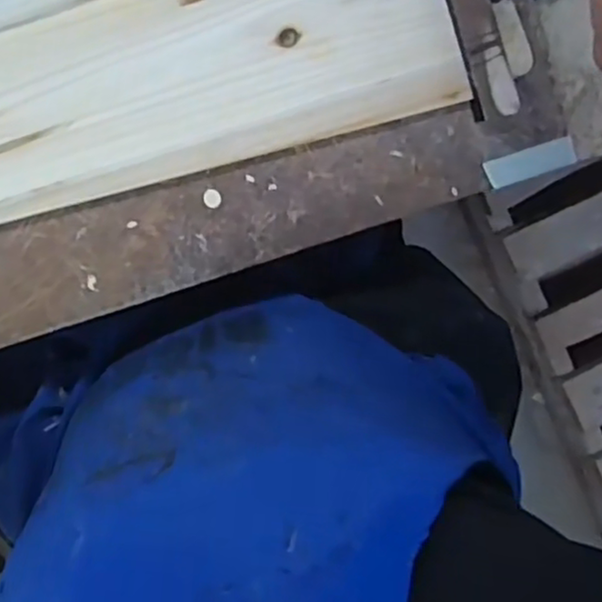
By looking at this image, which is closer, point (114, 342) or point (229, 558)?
point (229, 558)

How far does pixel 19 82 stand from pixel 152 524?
277 mm

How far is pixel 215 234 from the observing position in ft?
1.437

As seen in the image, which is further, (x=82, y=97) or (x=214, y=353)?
(x=214, y=353)

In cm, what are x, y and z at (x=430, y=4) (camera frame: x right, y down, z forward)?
(8.5, -19.6, 41.9)

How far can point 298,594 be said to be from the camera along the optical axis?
259 millimetres

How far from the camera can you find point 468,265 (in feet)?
4.108

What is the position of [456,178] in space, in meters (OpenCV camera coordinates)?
(0.106, -0.087, 0.460)

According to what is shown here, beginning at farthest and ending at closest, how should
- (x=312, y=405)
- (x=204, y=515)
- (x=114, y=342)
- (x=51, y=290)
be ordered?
(x=114, y=342) > (x=51, y=290) > (x=312, y=405) > (x=204, y=515)

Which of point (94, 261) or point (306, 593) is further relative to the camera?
point (94, 261)

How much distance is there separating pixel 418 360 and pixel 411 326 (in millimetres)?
63

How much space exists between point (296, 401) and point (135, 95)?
0.709 ft

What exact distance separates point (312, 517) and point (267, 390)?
113 mm

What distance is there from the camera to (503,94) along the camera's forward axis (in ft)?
1.432

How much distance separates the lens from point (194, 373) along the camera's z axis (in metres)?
0.426

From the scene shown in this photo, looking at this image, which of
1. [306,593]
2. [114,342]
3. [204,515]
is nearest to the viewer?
[306,593]

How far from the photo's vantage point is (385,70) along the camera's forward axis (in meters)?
0.421

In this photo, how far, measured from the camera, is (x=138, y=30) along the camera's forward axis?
1.288 ft

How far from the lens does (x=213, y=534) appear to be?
294mm

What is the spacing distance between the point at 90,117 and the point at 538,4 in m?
0.318

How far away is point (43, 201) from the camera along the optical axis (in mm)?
402

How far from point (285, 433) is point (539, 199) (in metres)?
0.857

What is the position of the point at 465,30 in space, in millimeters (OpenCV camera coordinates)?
(107, -179, 424)
